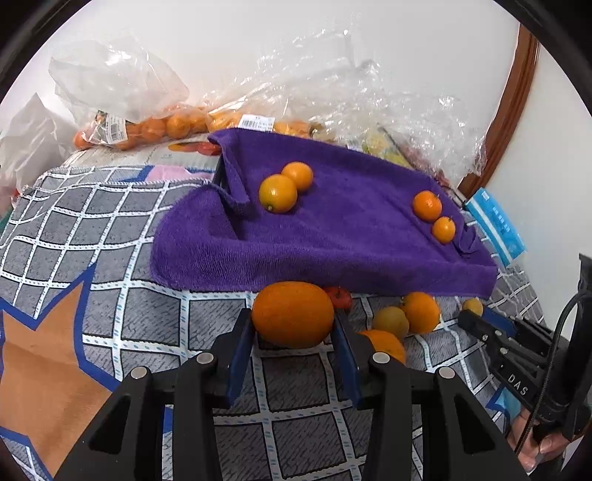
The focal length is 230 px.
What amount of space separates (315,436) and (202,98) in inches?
18.20

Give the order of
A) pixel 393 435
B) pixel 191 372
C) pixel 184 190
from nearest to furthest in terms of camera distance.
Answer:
pixel 393 435 → pixel 191 372 → pixel 184 190

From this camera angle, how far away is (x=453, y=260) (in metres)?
0.232

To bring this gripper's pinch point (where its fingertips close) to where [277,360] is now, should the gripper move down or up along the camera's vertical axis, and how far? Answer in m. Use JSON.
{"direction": "down", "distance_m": 0.024}

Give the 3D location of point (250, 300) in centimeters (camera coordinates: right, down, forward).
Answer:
(-2.7, 2.8, 14.1)

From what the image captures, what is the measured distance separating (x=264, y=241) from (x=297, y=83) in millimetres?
285

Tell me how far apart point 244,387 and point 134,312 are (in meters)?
0.076

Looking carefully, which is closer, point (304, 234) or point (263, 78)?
point (304, 234)

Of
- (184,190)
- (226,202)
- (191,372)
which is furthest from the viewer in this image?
(184,190)

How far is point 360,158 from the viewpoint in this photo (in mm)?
293

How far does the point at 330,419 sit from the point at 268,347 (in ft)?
0.184

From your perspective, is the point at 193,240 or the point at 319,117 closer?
the point at 193,240

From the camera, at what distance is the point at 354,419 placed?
103mm

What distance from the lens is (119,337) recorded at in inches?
3.73

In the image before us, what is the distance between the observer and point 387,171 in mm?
307

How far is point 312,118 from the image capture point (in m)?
0.325

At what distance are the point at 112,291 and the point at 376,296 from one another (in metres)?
0.189

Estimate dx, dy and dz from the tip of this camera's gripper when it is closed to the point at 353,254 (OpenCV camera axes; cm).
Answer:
(4.0, -3.6, 1.3)

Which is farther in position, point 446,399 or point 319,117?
point 319,117

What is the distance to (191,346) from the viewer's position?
113 millimetres

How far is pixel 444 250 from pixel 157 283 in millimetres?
295

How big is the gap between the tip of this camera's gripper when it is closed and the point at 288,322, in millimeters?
30

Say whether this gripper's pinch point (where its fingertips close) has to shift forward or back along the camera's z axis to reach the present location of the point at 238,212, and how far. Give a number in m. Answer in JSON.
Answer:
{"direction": "forward", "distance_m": 0.039}

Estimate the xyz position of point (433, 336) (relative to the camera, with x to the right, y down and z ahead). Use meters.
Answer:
(0.117, 0.066, 0.154)

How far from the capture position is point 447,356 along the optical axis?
0.472ft

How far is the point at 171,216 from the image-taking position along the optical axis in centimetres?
12.6

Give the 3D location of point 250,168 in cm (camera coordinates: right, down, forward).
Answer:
(-4.7, -9.9, 24.0)
